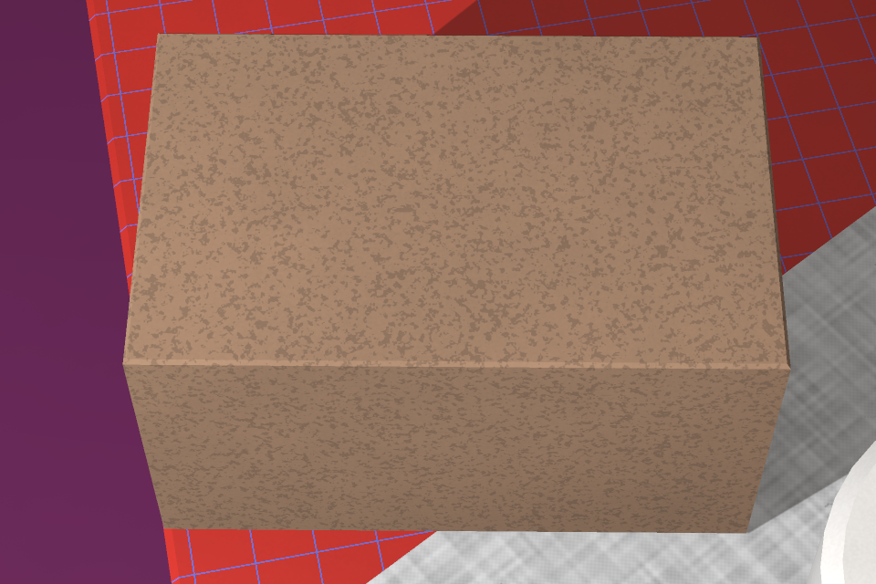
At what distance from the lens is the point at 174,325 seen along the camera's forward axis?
1.387 feet

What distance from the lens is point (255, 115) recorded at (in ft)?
1.481

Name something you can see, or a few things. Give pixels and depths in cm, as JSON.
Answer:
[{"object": "box", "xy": [457, 283], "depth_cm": 42.8}]

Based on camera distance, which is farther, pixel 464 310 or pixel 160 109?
pixel 160 109

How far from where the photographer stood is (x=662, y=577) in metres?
0.475

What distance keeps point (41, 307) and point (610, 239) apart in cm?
86.2

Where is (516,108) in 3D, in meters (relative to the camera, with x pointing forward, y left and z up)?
(0.452, -0.017, 0.040)

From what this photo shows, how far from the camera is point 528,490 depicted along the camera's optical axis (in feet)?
1.518

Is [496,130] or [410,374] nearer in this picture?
[410,374]

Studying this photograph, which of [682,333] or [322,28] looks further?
[322,28]

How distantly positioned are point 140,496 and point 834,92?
0.709 metres

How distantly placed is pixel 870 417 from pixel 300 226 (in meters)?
0.151

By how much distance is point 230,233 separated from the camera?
435mm

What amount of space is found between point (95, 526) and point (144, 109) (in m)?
0.661

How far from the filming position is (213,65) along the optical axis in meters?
0.459

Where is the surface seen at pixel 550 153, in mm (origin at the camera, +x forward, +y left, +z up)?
(446, -24, 29)

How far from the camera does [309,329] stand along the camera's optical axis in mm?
422

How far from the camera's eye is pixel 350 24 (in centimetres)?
56.3
